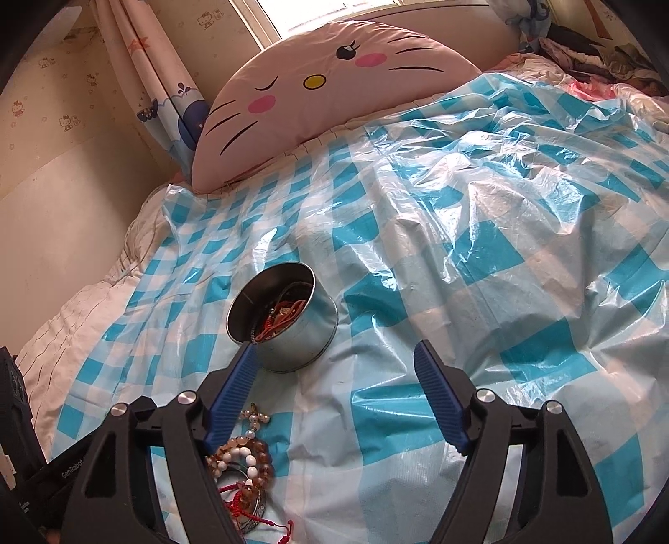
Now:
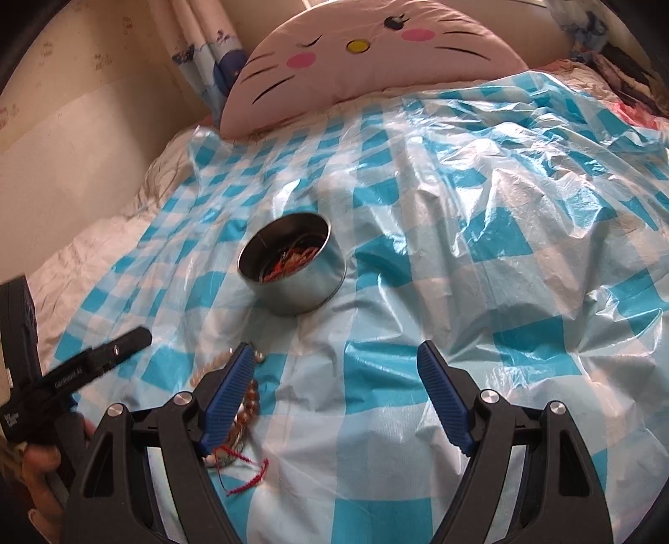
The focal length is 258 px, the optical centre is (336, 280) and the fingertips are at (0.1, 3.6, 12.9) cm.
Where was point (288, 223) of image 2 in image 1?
[271, 275]
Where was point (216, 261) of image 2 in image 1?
[205, 323]
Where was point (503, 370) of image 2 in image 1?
[517, 388]
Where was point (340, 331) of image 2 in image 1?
[343, 381]
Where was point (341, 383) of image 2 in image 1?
[353, 434]
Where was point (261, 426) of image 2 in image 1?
[279, 489]
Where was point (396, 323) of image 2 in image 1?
[399, 363]
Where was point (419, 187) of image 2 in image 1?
[398, 216]
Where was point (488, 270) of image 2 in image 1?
[483, 289]
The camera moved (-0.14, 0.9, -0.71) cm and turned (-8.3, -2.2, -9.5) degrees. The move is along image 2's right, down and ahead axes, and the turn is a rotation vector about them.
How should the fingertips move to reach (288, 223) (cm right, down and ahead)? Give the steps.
Same point in image 1: (271, 275)
Lens distortion: small
Without the rotation = (271, 275) rotated by (8.3, 2.2, 9.5) degrees = (285, 228)
Shift in y = 228 - 223 = 5 px, too small to triangulate
Depth ≈ 27.3 cm
Right of the camera ≈ -5.2 cm
Down from the camera ≈ -6.3 cm
From the fingertips = (right, down, depth) - fingertips = (-5.2, -6.3, 27.3) - (0.1, 3.6, 12.9) = (-5.3, -9.9, 14.4) cm
Between the fingers? no
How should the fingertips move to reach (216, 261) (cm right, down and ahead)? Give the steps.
Same point in image 1: (205, 323)
Lens distortion: too large to triangulate
Depth ≈ 31.9 cm
Right of the camera ≈ -16.0 cm
Down from the camera ≈ -2.6 cm
From the fingertips = (right, down, depth) - fingertips = (-16.0, -2.6, 31.9) - (0.1, 3.6, 12.9) = (-16.1, -6.2, 19.0) cm
Between the fingers? no
